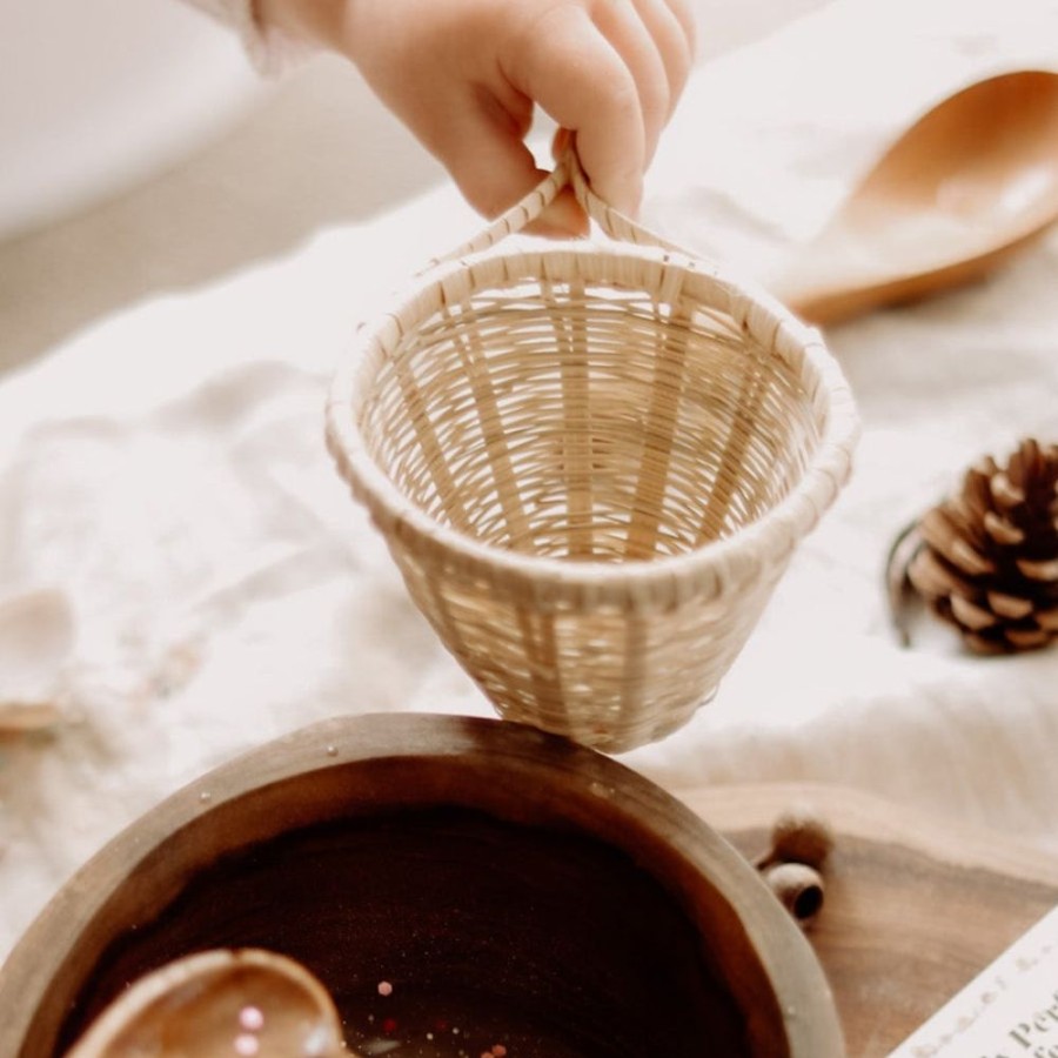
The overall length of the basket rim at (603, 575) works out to 7.7 centimetres.
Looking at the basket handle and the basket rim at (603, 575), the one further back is the basket handle.
